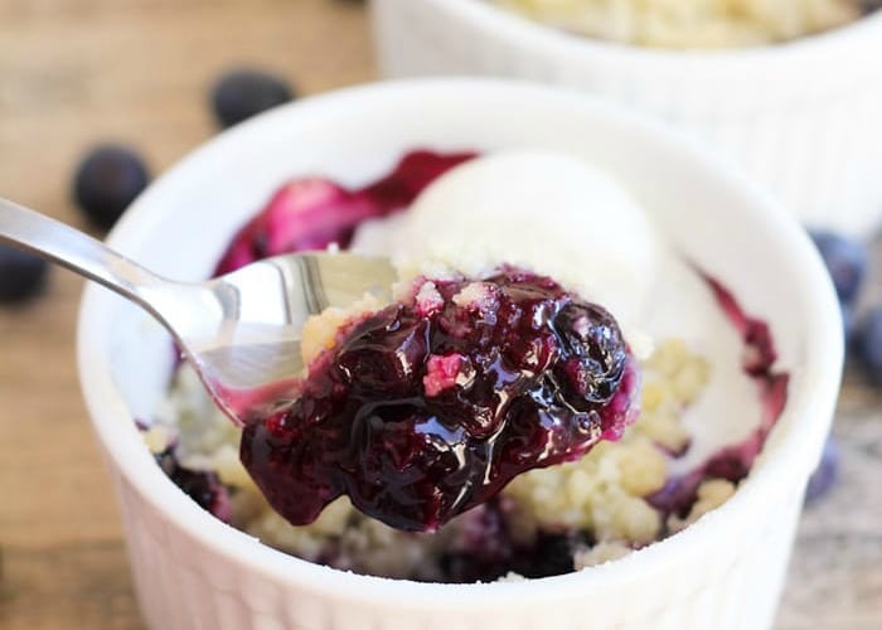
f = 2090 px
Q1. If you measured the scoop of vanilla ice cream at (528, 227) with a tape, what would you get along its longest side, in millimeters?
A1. It's about 40 mm long.

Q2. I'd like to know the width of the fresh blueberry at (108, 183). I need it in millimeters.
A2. I'd put it at 13 mm.

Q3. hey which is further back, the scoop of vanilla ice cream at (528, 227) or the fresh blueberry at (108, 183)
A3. The fresh blueberry, it's more distant.

